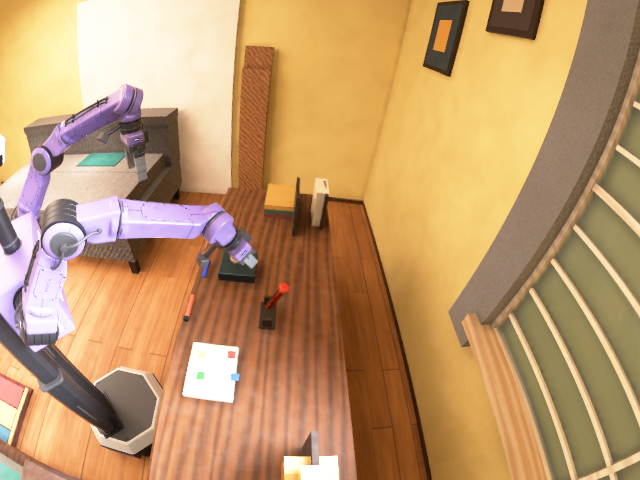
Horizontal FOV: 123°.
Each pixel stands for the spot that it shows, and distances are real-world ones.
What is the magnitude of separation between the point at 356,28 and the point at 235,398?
2.818 m

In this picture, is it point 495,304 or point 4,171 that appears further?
point 4,171

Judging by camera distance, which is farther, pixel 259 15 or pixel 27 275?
pixel 259 15

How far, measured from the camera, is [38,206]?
665mm

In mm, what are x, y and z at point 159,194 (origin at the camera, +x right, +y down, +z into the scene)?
(-1420, -402, 2363)

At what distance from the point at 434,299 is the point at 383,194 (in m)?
1.329

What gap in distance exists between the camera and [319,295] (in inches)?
46.83

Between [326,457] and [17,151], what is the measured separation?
4.928m

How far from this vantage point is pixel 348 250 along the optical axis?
9.044 feet

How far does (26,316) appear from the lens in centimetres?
39.0

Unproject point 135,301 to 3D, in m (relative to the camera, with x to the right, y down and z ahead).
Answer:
(-1.391, 0.464, 1.926)

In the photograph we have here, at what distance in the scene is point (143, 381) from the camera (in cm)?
127.9

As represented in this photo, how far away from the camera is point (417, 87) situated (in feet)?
6.563

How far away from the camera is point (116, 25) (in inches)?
72.89

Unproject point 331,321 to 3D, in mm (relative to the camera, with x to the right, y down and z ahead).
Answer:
(43, 307, 1098)

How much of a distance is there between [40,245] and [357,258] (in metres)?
2.470

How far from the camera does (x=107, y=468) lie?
1004mm

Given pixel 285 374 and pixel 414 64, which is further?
pixel 414 64

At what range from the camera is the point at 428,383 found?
5.058 ft

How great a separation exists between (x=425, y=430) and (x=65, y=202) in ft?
6.331

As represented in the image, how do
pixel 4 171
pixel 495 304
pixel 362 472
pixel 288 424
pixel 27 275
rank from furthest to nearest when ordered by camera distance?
pixel 4 171
pixel 362 472
pixel 495 304
pixel 288 424
pixel 27 275

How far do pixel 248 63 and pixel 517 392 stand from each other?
2.900 meters

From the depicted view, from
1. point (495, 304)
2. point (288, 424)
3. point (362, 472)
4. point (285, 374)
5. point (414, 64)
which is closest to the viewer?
point (288, 424)
